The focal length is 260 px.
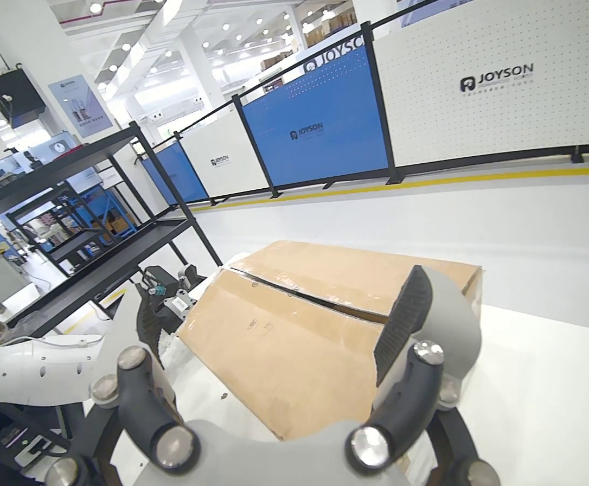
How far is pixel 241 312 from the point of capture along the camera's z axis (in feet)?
1.077

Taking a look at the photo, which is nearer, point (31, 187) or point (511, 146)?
point (31, 187)

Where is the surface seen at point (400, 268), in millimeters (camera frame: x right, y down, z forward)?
(118, 31, 299)

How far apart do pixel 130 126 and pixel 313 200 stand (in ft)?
6.687

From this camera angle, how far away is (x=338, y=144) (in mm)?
2449

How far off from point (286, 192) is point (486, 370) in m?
3.007

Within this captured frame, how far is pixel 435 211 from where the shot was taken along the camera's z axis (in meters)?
1.753

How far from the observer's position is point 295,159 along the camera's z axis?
9.092 ft

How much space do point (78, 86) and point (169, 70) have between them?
3802 mm

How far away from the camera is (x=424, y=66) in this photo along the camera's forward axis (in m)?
1.822

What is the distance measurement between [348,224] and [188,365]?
166.3cm

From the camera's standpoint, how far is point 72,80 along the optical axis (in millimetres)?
2504

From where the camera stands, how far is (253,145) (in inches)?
115.14

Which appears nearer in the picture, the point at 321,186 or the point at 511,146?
the point at 511,146

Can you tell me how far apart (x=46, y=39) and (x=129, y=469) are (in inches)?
148.20

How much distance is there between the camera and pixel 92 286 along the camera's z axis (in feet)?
2.356

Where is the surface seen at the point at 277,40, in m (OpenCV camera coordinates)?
(-0.419, -4.711, 6.098)

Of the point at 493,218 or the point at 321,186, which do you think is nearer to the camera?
the point at 493,218

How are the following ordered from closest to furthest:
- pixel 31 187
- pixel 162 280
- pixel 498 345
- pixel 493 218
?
pixel 498 345 < pixel 162 280 < pixel 31 187 < pixel 493 218

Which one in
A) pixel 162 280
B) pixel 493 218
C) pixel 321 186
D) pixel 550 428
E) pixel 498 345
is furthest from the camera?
pixel 321 186

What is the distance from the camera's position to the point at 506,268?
1.183 m

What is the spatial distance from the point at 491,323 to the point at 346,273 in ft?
0.788

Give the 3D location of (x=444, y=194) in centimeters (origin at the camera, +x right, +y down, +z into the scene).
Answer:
(105.8, -33.7, 188.7)
